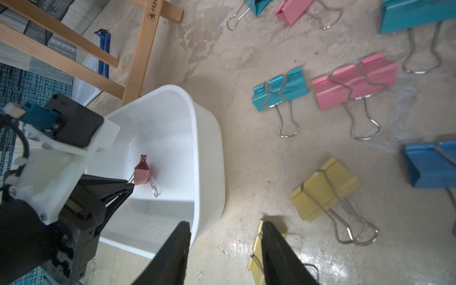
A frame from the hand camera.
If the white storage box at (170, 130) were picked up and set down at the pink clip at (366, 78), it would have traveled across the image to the right.
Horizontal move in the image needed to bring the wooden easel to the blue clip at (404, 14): right.
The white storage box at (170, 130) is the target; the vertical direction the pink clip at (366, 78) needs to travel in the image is down.
